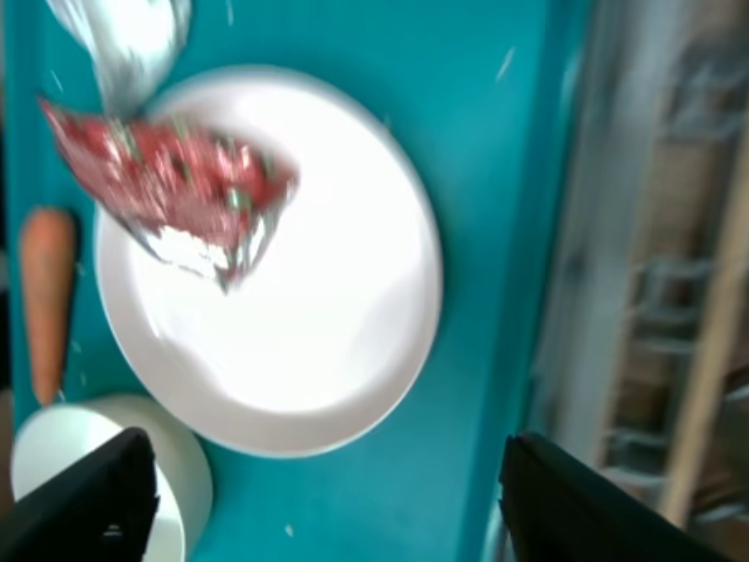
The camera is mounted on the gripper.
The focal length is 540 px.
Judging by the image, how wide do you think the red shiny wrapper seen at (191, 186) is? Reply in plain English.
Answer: Somewhere near 0.060m.
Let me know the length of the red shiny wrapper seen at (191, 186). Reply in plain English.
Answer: I'd guess 0.114m.
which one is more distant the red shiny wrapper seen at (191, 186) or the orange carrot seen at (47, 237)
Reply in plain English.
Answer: The orange carrot, it's more distant.
